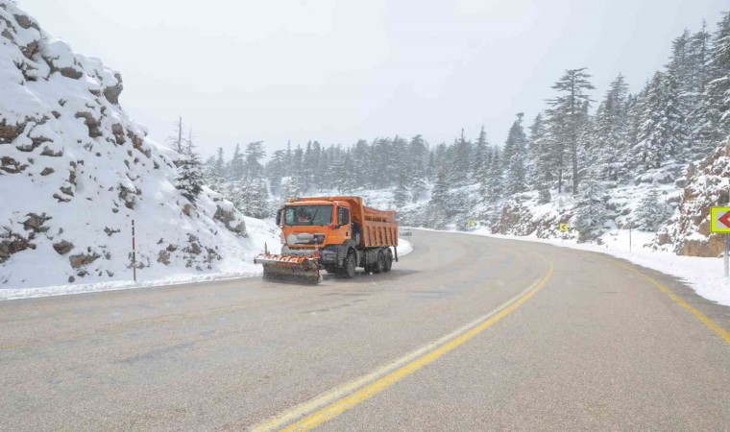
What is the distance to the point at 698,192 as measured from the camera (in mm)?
31641

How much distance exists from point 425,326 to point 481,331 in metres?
0.83

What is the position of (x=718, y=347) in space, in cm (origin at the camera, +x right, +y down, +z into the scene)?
(467, 173, 596)

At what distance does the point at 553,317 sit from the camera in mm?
8047

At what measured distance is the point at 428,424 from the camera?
3293 millimetres

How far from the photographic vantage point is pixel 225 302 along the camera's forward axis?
9219 mm

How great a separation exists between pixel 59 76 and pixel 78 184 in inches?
213

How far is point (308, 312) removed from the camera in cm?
817

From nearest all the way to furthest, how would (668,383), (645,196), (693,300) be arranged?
(668,383) < (693,300) < (645,196)

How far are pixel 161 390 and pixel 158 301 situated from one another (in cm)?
595

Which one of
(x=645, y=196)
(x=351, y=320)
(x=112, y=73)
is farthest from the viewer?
(x=645, y=196)

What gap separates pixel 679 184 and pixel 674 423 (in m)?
56.1

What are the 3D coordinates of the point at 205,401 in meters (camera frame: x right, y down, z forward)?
(-1.30, 1.51, 3.68)

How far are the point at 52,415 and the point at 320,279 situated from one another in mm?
10187

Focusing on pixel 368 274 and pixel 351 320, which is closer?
pixel 351 320

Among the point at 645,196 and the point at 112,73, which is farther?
the point at 645,196

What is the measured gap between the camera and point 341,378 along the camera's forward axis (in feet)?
14.2

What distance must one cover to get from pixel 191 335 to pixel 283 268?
748 centimetres

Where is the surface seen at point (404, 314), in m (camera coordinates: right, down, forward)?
(0.71, 1.76, 8.06)

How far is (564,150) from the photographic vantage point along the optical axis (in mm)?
66062

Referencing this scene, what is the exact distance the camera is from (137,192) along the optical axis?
17531 millimetres

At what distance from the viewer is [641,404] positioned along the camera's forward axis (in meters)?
3.81

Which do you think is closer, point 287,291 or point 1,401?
point 1,401
